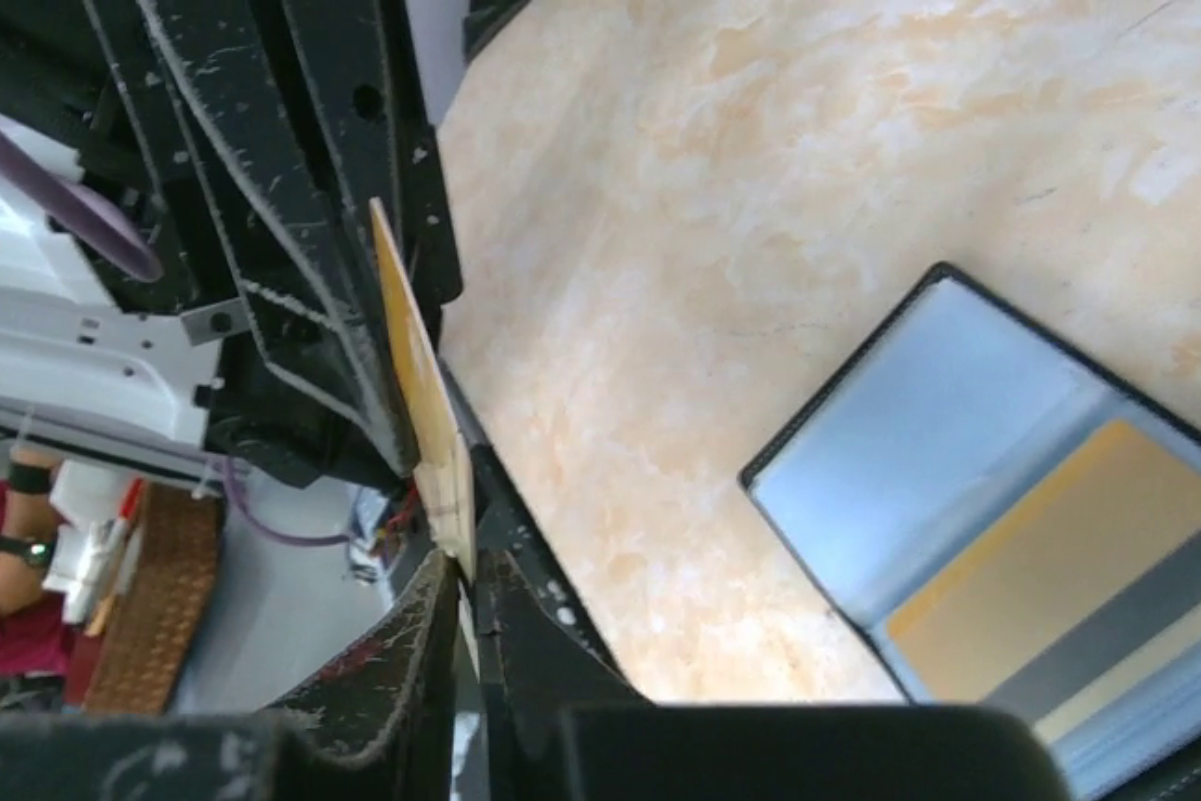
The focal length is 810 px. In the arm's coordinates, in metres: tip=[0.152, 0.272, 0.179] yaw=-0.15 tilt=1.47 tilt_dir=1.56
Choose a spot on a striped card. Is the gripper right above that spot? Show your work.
Striped card: at (1071, 575)
Spot straight below the gripper: (914, 686)
Offset right in the image ≈ 0.048 m
Offset up in the image ≈ 0.017 m
Image right, in the arm's axes = (cos(yaw), sin(yaw)) = (cos(-0.15), sin(-0.15)) = (0.989, -0.149)
Image up, in the arm's axes = (-sin(yaw), cos(yaw)) = (0.149, 0.989)
Move = offset right × image right + offset up × image up = 0.048 × (0.989, -0.149) + 0.017 × (0.149, 0.989) = (0.050, 0.010) m
New position = tip + move = (0.152, 0.272) + (0.050, 0.010) = (0.202, 0.282) m
Distance to move = √(0.050² + 0.010²) = 0.051 m
Lined up (within 0.02 m)? 0.051 ≥ 0.02, so no
